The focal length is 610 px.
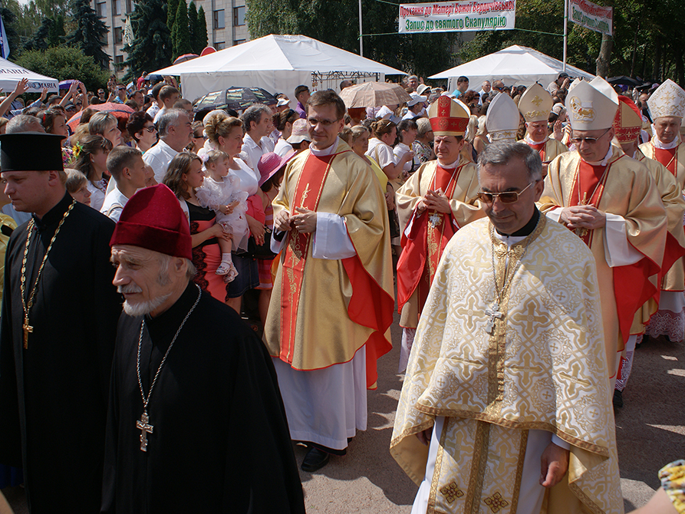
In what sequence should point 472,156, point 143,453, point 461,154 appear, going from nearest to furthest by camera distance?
point 143,453 → point 461,154 → point 472,156

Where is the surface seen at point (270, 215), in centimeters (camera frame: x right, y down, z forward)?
(-70, -41, 589)

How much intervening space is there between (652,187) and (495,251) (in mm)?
2065

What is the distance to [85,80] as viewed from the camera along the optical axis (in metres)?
32.6

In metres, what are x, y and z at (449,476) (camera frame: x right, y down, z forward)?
(0.43, 0.90, 2.48)

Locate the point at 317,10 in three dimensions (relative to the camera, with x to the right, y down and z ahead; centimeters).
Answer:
(-143, -1439, 3543)

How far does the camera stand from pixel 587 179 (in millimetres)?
4078

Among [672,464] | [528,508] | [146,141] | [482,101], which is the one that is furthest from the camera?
[482,101]

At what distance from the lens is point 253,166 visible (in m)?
6.52

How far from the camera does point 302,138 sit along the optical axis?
256 inches

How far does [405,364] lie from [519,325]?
2688 mm

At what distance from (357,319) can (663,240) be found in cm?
207

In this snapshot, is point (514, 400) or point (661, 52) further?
point (661, 52)

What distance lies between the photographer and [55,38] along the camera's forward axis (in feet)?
191

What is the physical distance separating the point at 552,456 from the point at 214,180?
3.32m

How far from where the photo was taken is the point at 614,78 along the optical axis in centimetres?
2613

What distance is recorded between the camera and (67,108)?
1248cm

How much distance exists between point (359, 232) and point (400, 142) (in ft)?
16.7

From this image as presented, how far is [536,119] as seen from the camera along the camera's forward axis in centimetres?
626

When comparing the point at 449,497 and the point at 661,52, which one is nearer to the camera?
the point at 449,497

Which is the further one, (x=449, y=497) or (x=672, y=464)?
(x=449, y=497)

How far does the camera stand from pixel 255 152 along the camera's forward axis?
22.0ft

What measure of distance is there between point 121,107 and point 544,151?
630 cm
